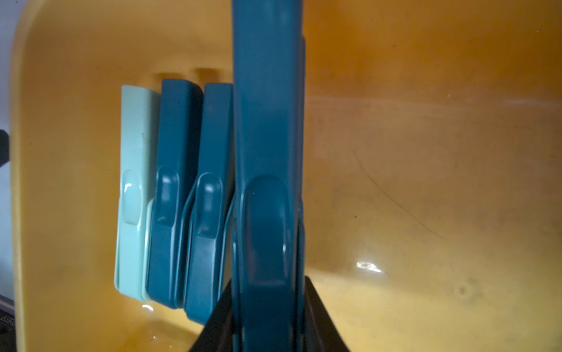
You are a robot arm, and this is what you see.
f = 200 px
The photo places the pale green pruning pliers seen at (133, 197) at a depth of 0.13 m.
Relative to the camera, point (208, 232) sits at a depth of 0.12 m.
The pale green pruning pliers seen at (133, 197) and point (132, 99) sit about 0.06 m from each other.
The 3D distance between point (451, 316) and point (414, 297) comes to 0.02 m.
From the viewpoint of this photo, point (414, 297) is 0.13 m away.
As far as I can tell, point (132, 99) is 0.12 m from the camera.
